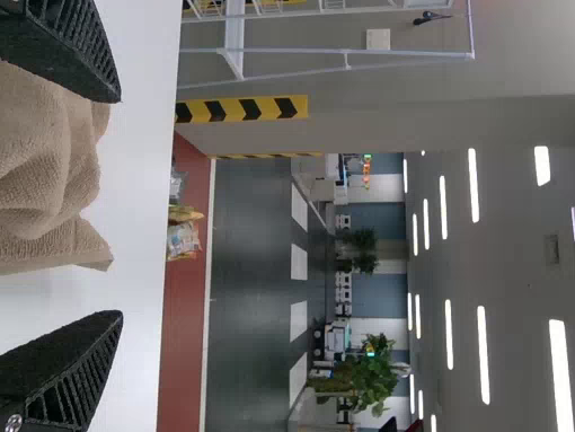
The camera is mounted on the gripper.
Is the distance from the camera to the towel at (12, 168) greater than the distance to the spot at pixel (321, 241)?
no
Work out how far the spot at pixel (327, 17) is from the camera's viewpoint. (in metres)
~2.315 metres
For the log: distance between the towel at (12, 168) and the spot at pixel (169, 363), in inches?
~97.6 inches
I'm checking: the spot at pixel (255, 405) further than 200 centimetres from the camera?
yes
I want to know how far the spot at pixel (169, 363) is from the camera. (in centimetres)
~250.8 centimetres
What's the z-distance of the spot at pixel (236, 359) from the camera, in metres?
~3.833 metres
